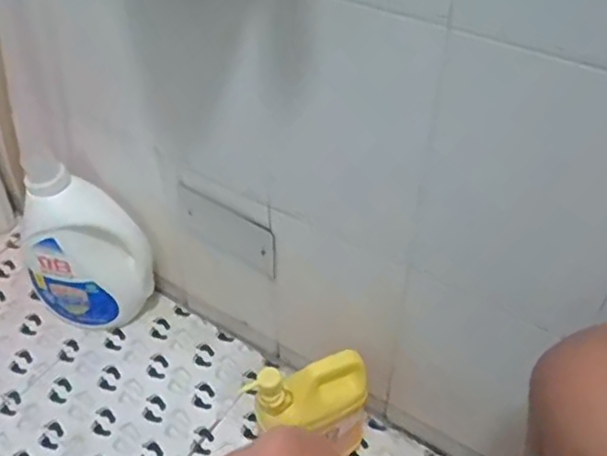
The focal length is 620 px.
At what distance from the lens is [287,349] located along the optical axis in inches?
40.13

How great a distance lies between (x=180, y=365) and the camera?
1037mm

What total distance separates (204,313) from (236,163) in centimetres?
39.1

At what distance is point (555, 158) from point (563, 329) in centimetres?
22.0

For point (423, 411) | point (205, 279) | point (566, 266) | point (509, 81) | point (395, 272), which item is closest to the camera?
point (509, 81)

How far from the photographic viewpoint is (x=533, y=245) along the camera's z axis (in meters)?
0.632

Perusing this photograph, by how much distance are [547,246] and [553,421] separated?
222 mm

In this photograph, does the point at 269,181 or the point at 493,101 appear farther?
the point at 269,181

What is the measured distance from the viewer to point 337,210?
757 mm

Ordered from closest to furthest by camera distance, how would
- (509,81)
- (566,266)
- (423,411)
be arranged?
(509,81), (566,266), (423,411)

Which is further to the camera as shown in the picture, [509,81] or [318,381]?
[318,381]

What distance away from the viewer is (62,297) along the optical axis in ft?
3.390

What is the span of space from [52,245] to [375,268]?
501 mm

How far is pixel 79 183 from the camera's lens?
931 millimetres

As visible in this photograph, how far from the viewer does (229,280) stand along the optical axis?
0.972 metres

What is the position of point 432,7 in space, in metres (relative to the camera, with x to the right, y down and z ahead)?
(0.109, -0.185, 0.524)

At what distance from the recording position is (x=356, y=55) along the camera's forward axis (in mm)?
602

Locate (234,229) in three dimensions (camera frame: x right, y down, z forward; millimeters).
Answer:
(-98, 2, 877)

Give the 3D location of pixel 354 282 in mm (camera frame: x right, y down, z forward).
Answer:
(67, 72, 815)

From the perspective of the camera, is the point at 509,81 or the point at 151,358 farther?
the point at 151,358

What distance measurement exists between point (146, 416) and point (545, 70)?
770 millimetres

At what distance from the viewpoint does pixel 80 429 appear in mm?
960

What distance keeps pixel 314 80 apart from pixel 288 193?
17.3 cm
